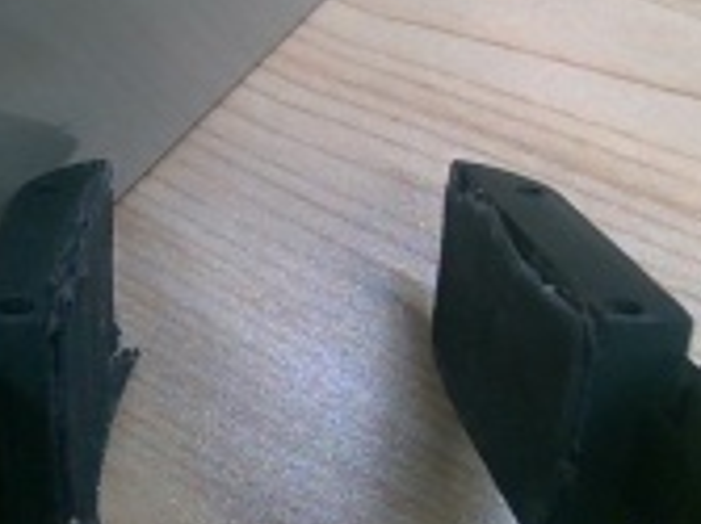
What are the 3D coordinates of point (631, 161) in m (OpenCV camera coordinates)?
(0.037, -0.014, 0.131)

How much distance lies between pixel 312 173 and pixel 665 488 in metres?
0.06

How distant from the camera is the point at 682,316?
7.6cm

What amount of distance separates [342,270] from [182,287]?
0.02 metres

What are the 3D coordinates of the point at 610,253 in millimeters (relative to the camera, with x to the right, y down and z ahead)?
(22, -1, 84)

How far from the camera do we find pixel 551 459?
0.262 ft

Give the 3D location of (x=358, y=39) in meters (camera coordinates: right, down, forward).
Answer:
(0.001, -0.033, 0.134)

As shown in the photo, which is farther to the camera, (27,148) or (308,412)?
(308,412)

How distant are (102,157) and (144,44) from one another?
0.01m

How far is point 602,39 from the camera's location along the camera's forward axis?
14.0cm

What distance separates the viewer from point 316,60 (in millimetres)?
131

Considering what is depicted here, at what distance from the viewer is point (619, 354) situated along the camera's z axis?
7.5cm

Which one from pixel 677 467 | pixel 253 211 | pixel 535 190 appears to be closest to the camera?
pixel 677 467

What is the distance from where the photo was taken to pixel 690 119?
13.5 centimetres

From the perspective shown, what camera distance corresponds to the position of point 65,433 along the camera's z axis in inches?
2.78

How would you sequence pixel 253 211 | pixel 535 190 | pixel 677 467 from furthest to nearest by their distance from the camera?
pixel 253 211
pixel 535 190
pixel 677 467

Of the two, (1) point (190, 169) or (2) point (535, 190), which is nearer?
(2) point (535, 190)

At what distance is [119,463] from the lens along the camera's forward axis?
0.330 ft

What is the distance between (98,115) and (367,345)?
0.04m

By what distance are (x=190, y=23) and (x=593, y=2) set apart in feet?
0.24

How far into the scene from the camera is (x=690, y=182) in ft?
0.43

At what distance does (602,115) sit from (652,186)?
0.041 ft

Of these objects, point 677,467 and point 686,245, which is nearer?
point 677,467
